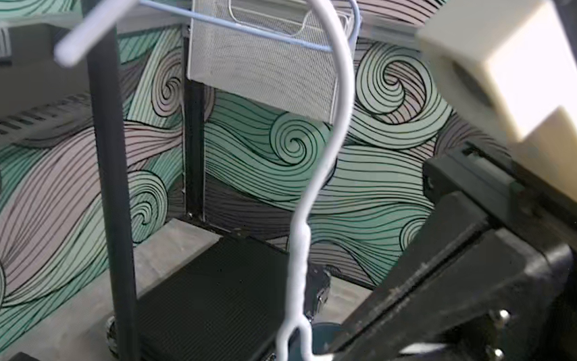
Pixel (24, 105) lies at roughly 431 mm from the camera.
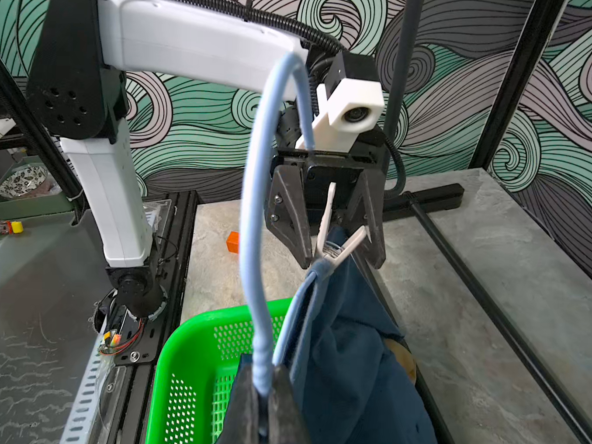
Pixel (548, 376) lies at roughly 454 mm from the camera.
